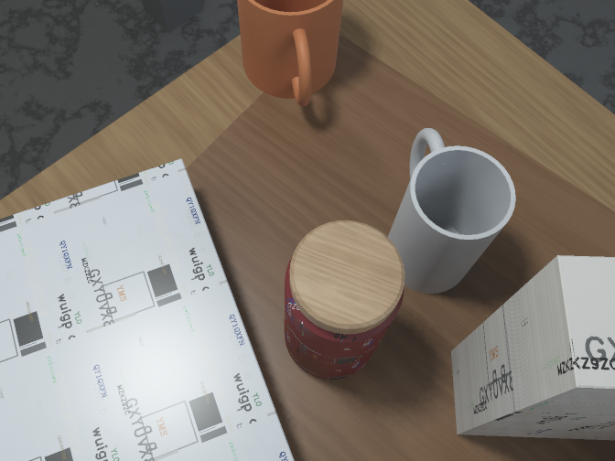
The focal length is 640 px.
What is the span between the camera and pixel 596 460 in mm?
447

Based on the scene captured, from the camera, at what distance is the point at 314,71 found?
0.53 m

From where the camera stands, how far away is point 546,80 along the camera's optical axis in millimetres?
571

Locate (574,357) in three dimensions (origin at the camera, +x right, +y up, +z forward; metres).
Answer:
(0.111, -0.053, 0.273)

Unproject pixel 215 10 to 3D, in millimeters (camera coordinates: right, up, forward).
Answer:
(-259, 618, 1790)

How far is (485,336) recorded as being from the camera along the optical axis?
1.285ft

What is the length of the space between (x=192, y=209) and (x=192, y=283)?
0.06 m

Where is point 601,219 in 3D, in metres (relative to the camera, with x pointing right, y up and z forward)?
(0.232, 0.008, 0.519)

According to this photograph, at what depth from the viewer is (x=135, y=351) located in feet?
1.36

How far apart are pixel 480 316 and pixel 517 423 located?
11.4 centimetres

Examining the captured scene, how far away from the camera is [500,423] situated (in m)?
0.39

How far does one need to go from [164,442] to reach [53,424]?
0.07 meters

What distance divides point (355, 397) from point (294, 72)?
0.26 meters

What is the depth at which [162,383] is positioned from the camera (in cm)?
40.6

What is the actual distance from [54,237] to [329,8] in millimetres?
257

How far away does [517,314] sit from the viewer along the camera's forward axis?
1.112 ft

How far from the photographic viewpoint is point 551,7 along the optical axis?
182.8cm

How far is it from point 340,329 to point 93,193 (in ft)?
0.74
